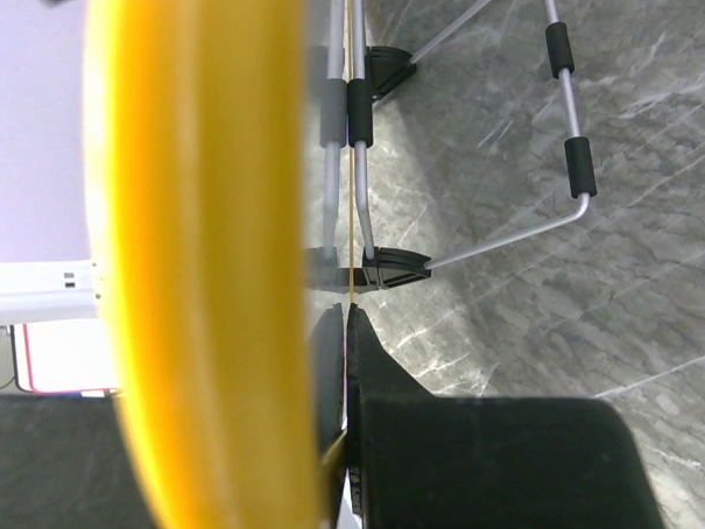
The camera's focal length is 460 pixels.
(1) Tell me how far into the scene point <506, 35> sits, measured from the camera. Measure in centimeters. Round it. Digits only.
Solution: 26
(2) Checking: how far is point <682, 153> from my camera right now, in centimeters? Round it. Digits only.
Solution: 19
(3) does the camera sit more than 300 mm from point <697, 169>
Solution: Nope.
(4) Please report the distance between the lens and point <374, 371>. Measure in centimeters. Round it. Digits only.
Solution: 9
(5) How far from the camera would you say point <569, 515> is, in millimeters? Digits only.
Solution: 30
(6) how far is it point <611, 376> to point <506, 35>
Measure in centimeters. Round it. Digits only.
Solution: 20
